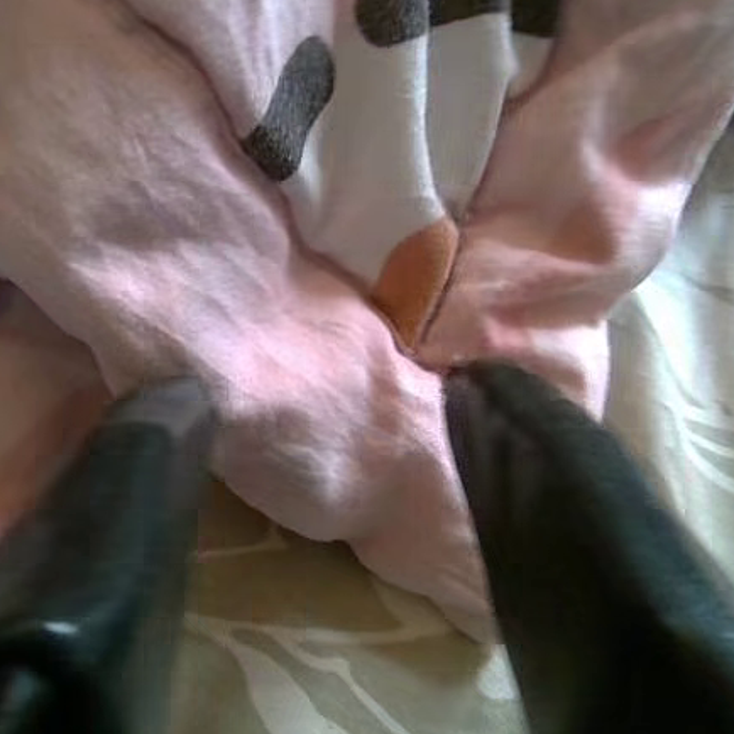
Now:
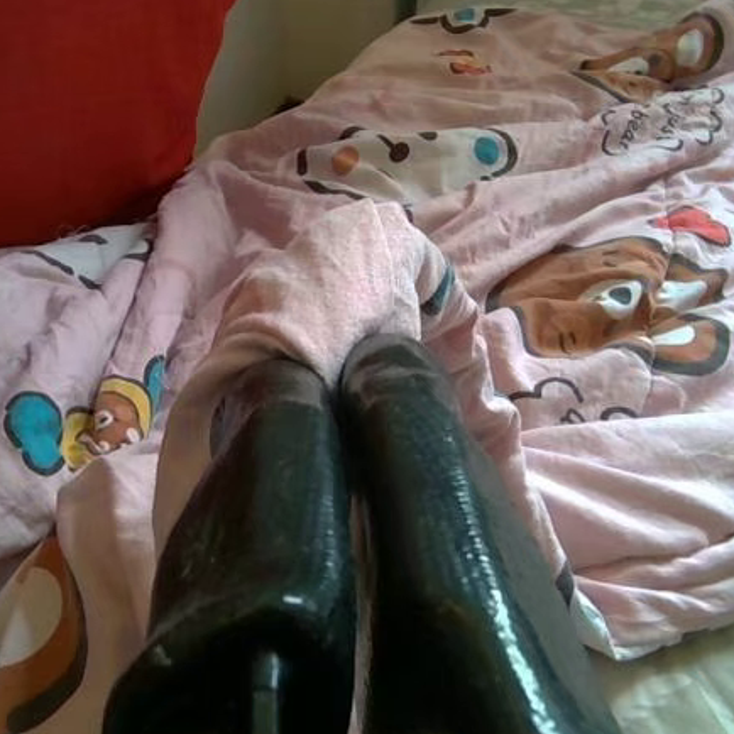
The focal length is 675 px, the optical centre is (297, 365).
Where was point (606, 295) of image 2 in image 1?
out of view
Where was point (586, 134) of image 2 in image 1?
out of view
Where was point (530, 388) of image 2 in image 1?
out of view
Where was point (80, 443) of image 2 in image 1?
out of view
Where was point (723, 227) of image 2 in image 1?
out of view
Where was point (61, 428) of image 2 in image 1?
out of view
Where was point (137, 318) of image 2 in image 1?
out of view
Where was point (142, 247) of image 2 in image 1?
out of view
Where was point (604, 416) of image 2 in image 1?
out of view
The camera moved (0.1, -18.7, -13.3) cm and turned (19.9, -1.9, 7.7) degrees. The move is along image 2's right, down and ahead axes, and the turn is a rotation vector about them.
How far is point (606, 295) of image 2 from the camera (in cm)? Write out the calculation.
Match in image 1: out of view, so can't triangulate
Depth ≈ 51.1 cm
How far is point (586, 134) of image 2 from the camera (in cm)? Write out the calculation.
Match in image 1: out of view, so can't triangulate
Depth ≈ 69.6 cm
